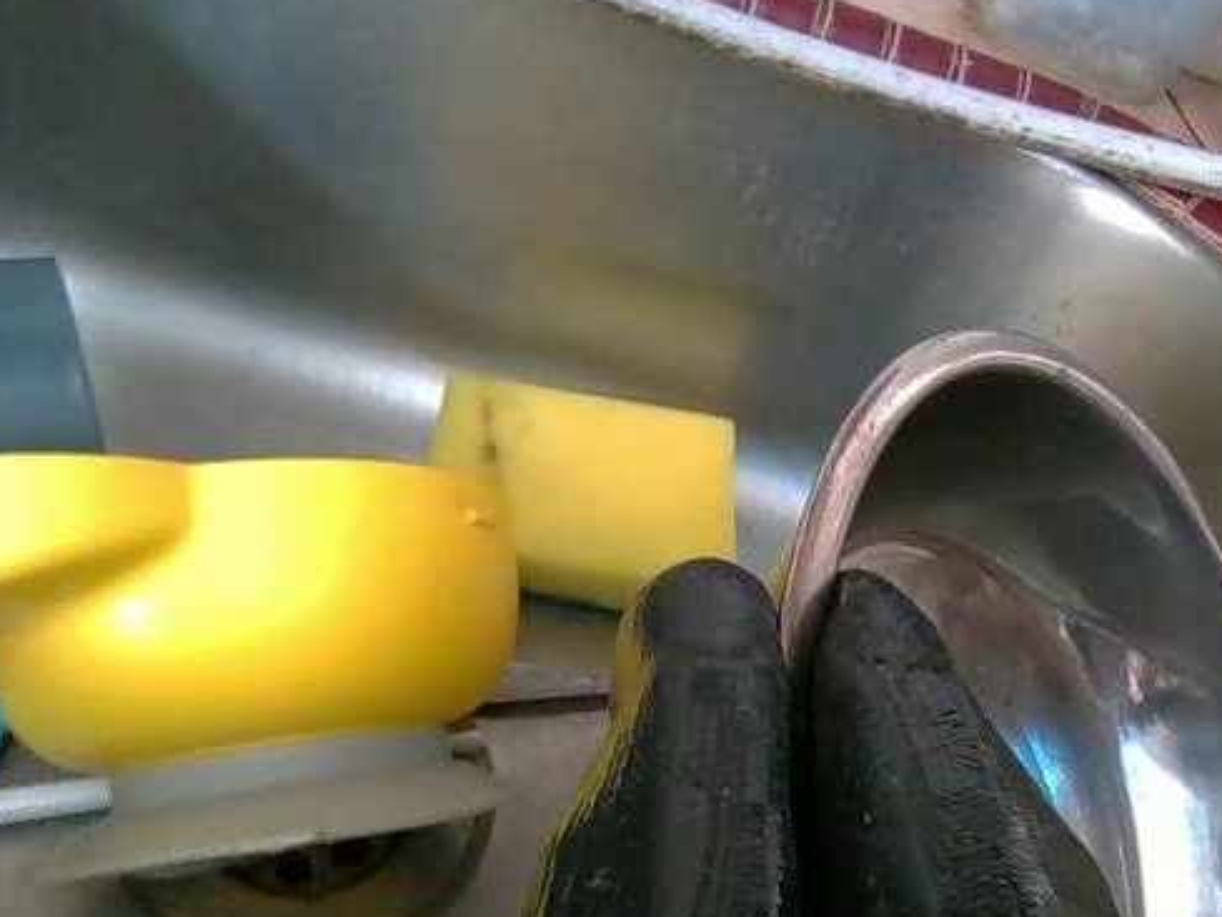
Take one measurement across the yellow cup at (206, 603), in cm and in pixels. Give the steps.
Physical size ≈ 5.0 cm
Endpoints: (206, 464), (206, 752)
Size in pixels = 752 − 464 = 288 px
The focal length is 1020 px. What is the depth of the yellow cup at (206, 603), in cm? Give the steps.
Depth = focal length × physical size / size in pixels = 1020 × 5.0 / 288 = 17.7 cm
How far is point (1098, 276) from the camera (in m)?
0.268
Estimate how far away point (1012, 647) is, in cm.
17.7
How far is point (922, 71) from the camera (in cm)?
25.5
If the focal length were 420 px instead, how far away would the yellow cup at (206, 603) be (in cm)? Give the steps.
Depth = focal length × physical size / size in pixels = 420 × 5.0 / 288 = 7.3 cm
